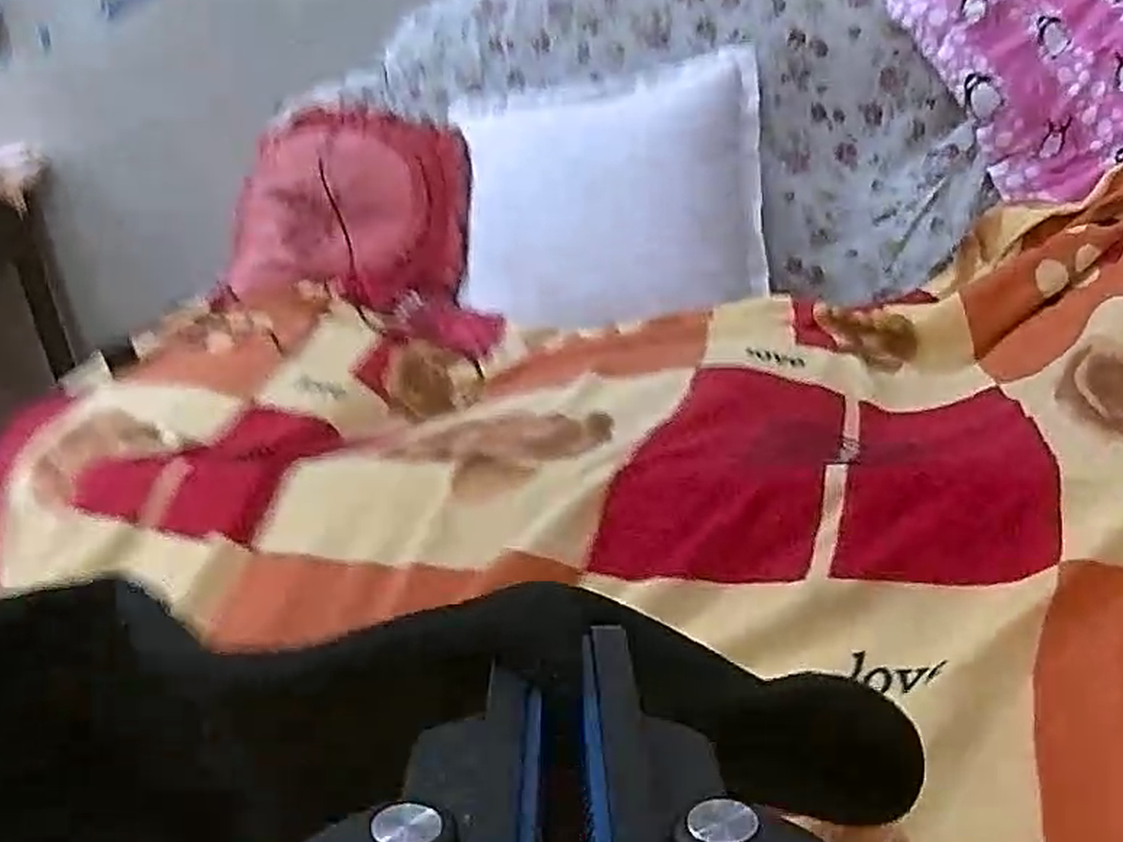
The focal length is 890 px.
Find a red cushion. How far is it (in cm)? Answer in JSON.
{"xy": [352, 196], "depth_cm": 112.3}
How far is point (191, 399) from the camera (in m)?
0.924
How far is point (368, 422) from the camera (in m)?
0.922
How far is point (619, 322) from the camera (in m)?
0.972
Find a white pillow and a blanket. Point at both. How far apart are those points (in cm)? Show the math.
White pillow: pixel (609, 196), depth ~ 99.0 cm
Blanket: pixel (1084, 497), depth ~ 41.7 cm
Gap in the image plane ~ 36.7 cm
Depth gap = 99.0 - 41.7 = 57.3 cm
Distance = sqrt(gap in the image plane**2 + depth gap**2) = sqrt(36.7**2 + 57.3**2) = 68.0 cm
